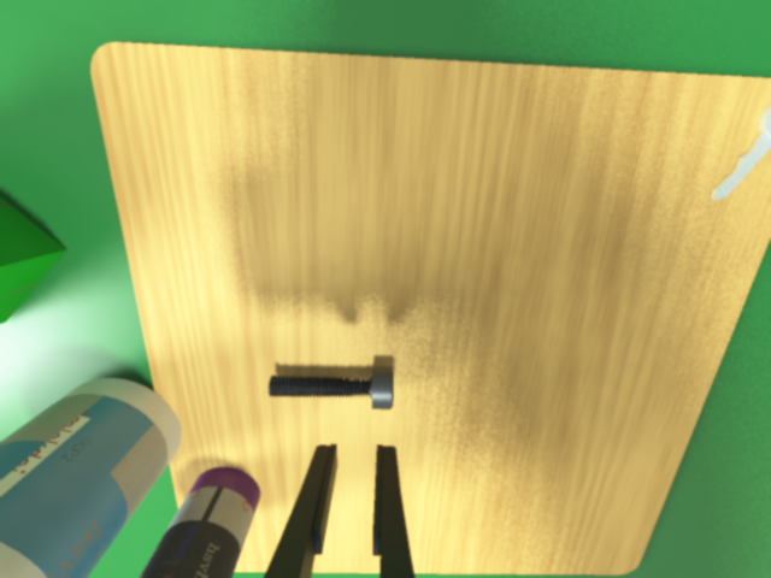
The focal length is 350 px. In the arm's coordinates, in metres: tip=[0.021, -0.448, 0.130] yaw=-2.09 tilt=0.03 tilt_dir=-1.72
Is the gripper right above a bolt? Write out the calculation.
Bolt: at (339, 387)
Where the gripper would land: (365, 344)
Error right in the image ~ -0.013 m
Error up in the image ~ -0.018 m
Image right, in the arm's axes = (cos(yaw), sin(yaw)) = (cos(-2.09), sin(-2.09)) = (-0.496, -0.868)
Image up, in the arm's axes = (-sin(yaw), cos(yaw)) = (0.868, -0.496)
Move = error right * image right + error up * image up = -0.013 * (-0.496, -0.868) + (-0.018) * (0.868, -0.496) = (-0.009, 0.020) m
Target = tip + move = (0.021, -0.448) + (-0.009, 0.020) = (0.012, -0.428) m
Distance to move = sqrt((-0.009)**2 + 0.020**2) = 0.022 m
Lined up (within 0.02 m)? 0.022 >= 0.02, so no
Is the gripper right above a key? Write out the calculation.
Key: at (747, 158)
Where the gripper would land: (365, 344)
Error right in the image ~ 0.181 m
Error up in the image ~ 0.100 m
Image right, in the arm's axes = (cos(yaw), sin(yaw)) = (cos(-2.09), sin(-2.09)) = (-0.496, -0.868)
Image up, in the arm's axes = (-sin(yaw), cos(yaw)) = (0.868, -0.496)
Move = error right * image right + error up * image up = 0.181 * (-0.496, -0.868) + 0.100 * (0.868, -0.496) = (-0.003, -0.207) m
Target = tip + move = (0.021, -0.448) + (-0.003, -0.207) = (0.018, -0.655) m
Distance to move = sqrt((-0.003)**2 + (-0.207)**2) = 0.207 m
Lined up (within 0.02 m)? 0.207 >= 0.02, so no
